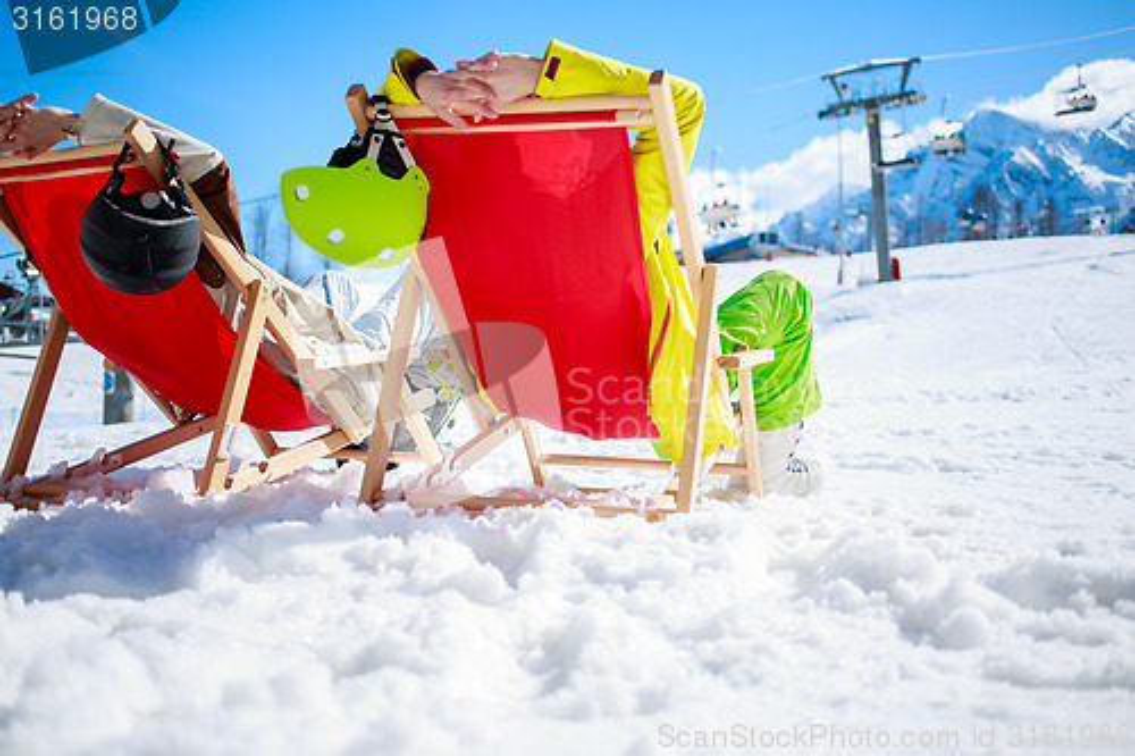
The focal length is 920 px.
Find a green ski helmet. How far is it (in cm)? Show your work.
Location: (362, 198)
Edges: (307, 244), (412, 155)
Size in pixels = √((412 - 307)² + (244 - 155)²) = 138 px
Actual size ≈ 25.5 cm
Distance from the camera = focal length × actual size / size in pixels = 920 × 25.5 / 138 = 170.0 cm
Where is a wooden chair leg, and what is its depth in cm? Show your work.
Location: (698, 391)
Edges: (686, 509), (711, 266)
Size in pixels = √((711 - 686)² + (509 - 266)²) = 244 px
Actual size ≈ 46.2 cm
Distance from the camera = focal length × actual size / size in pixels = 920 × 46.2 / 244 = 174.2 cm
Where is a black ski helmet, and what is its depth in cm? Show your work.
Location: (141, 232)
Edges: (121, 291), (171, 141)
Size in pixels = √((171 - 121)² + (291 - 141)²) = 158 px
Actual size ≈ 30.0 cm
Distance from the camera = focal length × actual size / size in pixels = 920 × 30.0 / 158 = 174.7 cm
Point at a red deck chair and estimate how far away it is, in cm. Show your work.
Location: (552, 284)
Edges: (511, 107), (607, 511)
Size in pixels = √((607 - 511)² + (511 - 107)²) = 415 px
Actual size ≈ 82.2 cm
Distance from the camera = focal length × actual size / size in pixels = 920 × 82.2 / 415 = 182.2 cm
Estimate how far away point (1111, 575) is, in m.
1.303
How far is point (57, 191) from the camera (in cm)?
196.1
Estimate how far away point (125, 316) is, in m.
2.151
